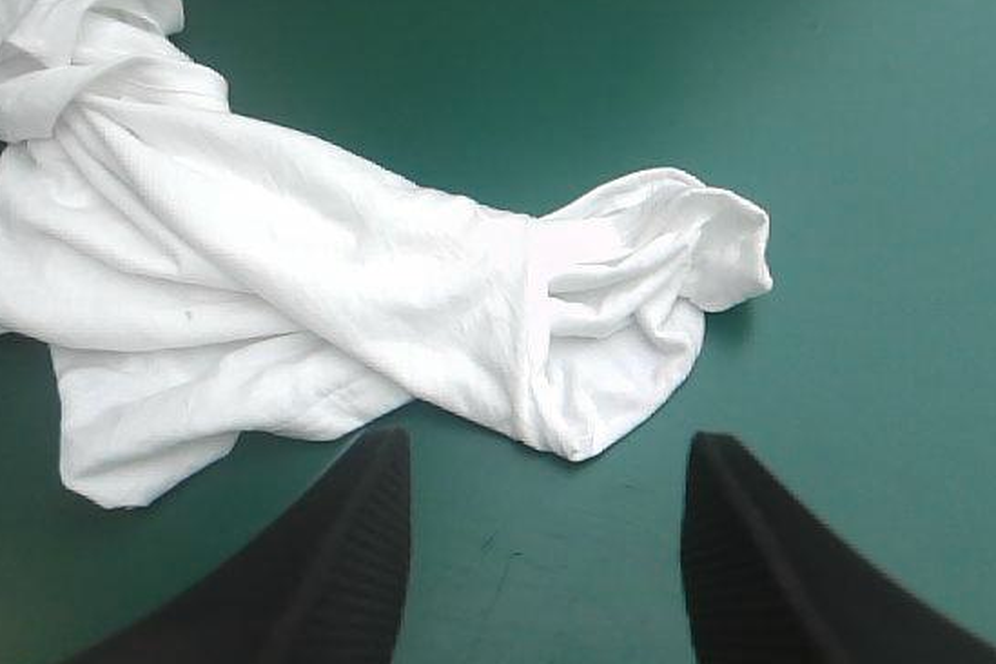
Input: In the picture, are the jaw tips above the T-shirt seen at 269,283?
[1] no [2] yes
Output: 1
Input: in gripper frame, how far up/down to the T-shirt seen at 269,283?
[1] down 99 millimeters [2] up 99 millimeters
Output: 1
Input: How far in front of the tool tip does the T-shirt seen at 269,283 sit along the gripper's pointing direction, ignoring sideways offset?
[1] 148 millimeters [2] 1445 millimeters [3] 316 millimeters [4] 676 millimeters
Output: 3
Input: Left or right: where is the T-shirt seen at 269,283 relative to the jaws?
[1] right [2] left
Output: 2
